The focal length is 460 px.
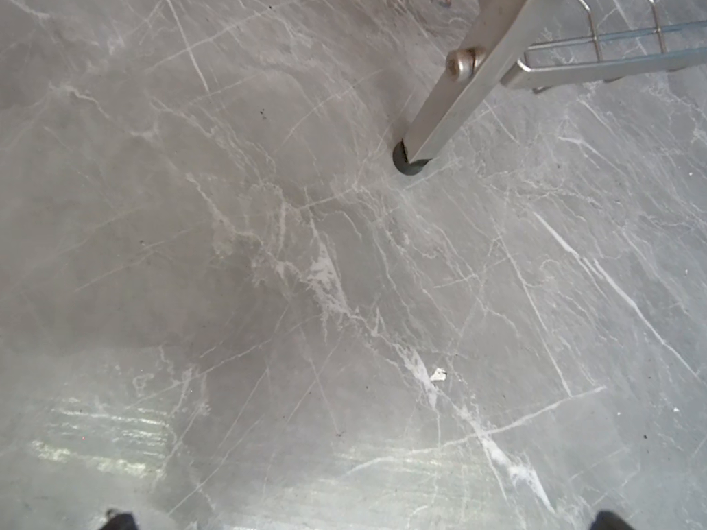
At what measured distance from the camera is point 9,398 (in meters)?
0.18

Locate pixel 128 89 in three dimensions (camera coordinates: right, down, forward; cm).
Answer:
(-9.4, -6.8, 19.8)

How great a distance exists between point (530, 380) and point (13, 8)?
270 millimetres

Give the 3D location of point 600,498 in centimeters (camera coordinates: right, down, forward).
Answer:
(12.4, 10.9, 22.4)

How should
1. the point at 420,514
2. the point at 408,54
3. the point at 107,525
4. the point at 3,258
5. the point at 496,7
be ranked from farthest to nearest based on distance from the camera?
the point at 408,54, the point at 420,514, the point at 3,258, the point at 496,7, the point at 107,525

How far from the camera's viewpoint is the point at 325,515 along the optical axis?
0.643ft

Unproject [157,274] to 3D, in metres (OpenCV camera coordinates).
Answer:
(-0.080, 0.004, 0.192)

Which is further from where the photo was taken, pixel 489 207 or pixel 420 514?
pixel 489 207

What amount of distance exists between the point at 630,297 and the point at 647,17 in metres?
0.15

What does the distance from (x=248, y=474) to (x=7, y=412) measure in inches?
3.65

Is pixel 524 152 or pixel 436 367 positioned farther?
pixel 524 152

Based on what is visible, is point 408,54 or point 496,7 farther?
point 408,54

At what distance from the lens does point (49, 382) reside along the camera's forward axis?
0.591 feet

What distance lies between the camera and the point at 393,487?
20.3 centimetres

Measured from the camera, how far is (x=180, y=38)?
0.670ft

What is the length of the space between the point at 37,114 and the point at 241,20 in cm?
9.1

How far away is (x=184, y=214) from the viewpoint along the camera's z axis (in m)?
0.20

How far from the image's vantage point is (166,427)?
7.36 inches

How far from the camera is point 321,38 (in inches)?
8.57

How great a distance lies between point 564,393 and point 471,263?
78 mm

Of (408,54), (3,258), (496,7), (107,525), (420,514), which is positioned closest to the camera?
(107,525)

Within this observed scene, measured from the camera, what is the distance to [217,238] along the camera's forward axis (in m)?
0.20

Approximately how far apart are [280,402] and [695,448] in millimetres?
221
